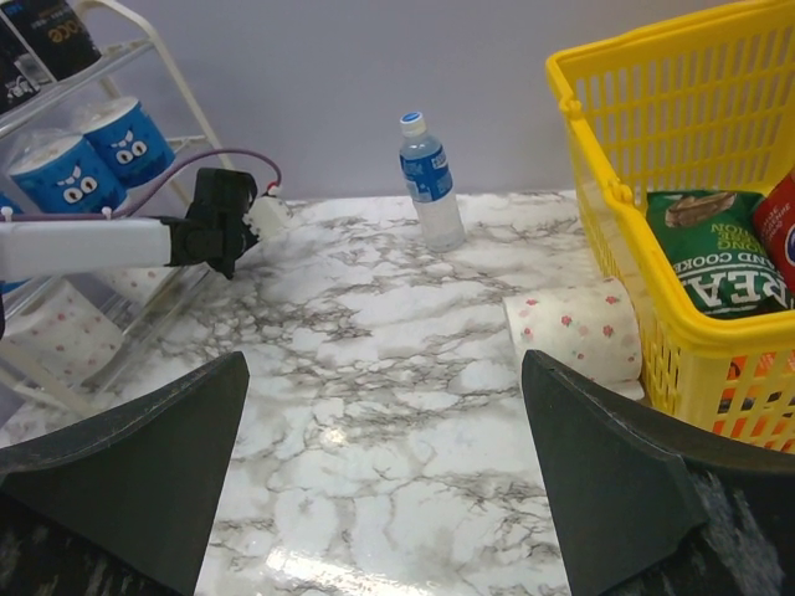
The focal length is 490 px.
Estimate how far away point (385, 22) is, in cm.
68.9
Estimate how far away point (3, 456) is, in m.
0.076
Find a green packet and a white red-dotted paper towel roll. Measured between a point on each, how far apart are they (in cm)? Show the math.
Green packet: pixel (702, 229), depth ≈ 53.3 cm
White red-dotted paper towel roll: pixel (72, 340), depth ≈ 67.6 cm
Offset in the image plane ≈ 80.3 cm
Depth offset = 67.6 - 53.3 = 14.3 cm
Straight-line distance = √(offset in the image plane² + depth offset²) = √(80.3² + 14.3²) = 81.6 cm
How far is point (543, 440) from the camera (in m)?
0.129
